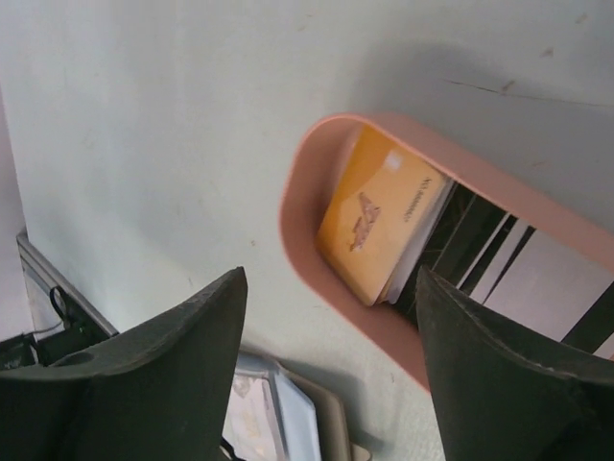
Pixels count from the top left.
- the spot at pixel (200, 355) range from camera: 97 mm
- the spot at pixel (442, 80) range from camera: 199 mm
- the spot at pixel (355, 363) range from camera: 286 mm
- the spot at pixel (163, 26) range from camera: 343 mm
